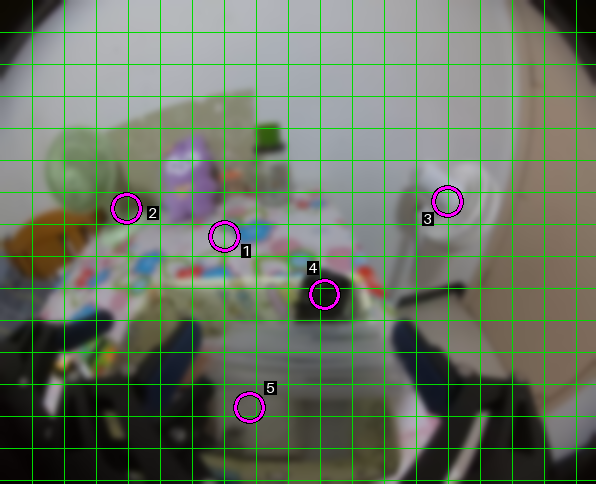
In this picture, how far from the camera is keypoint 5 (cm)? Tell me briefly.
Approximately 14.6 centimetres.
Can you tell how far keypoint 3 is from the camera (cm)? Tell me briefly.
Roughly 51.1 centimetres.
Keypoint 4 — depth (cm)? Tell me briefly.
Estimated at 15.4 centimetres.
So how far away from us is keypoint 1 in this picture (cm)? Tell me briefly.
Close to 42.9 centimetres.
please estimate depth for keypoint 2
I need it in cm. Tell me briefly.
The camera is 58.1 centimetres from keypoint 2.
